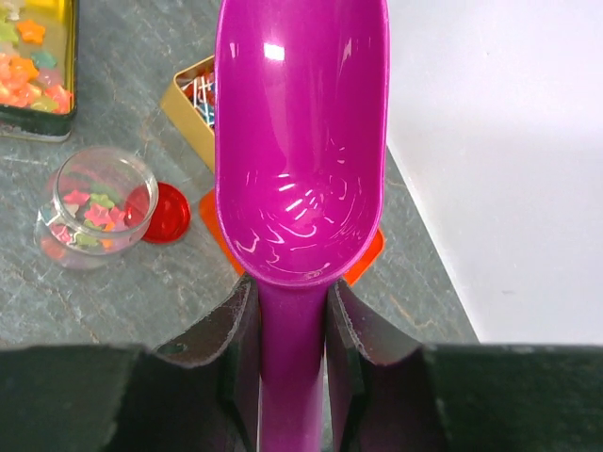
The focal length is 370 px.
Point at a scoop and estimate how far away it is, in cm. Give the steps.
Location: (302, 65)
Edges: (220, 226), (377, 226)
Size in the image = 377 - 220 = 157 px
Physical size: about 5.5 cm
Depth = focal length * physical size / size in the image = 370 * 5.5 / 157 = 13.0 cm
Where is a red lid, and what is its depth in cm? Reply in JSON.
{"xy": [171, 220], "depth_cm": 38.4}
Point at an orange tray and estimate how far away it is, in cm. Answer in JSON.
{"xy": [208, 216], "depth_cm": 41.3}
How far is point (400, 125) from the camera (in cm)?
64.4
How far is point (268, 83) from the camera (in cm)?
13.1
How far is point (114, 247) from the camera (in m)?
0.256
